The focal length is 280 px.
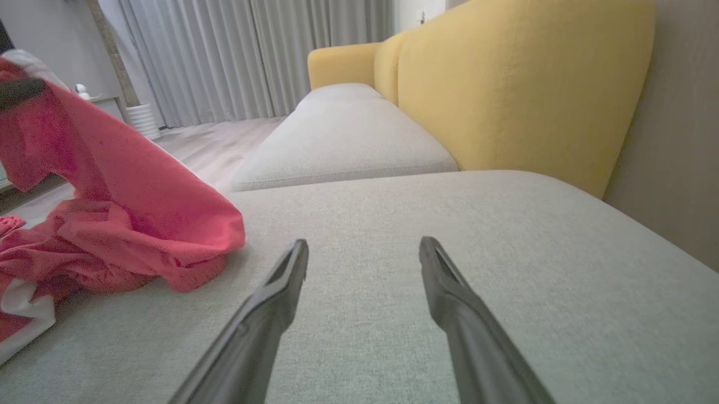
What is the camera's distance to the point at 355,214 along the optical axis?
1.115 ft

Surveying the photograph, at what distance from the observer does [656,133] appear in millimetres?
499

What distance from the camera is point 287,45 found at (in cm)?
320.8

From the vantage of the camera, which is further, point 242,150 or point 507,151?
point 242,150

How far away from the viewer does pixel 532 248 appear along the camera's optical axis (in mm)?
266

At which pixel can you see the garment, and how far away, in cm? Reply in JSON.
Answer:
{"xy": [130, 207], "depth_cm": 23.9}

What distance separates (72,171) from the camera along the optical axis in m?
0.217

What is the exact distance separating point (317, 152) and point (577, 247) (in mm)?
557

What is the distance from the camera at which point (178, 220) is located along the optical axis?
25.6 centimetres

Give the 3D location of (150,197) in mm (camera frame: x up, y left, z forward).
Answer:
(24, 186, 241)

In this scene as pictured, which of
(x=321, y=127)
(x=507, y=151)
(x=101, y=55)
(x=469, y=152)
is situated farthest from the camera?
(x=101, y=55)

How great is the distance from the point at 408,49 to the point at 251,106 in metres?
2.915

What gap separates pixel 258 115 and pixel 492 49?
360.5 centimetres

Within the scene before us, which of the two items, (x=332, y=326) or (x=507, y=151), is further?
(x=507, y=151)

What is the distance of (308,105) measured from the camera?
1431 mm

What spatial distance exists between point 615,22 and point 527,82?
0.168 m

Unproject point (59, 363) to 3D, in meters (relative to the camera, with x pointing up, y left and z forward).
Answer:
(-0.105, 0.226, 0.193)

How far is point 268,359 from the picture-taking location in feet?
0.235
